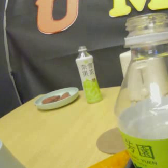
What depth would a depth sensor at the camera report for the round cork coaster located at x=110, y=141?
Depth: 0.314 m.
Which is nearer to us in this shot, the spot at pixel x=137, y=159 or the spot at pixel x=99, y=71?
The nearer one is the spot at pixel x=137, y=159.
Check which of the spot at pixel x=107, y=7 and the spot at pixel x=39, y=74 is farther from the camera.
The spot at pixel x=39, y=74 lies farther out.
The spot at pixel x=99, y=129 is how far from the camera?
Roughly 0.390 m from the viewpoint.
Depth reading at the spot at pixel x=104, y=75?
Close to 0.861 m.
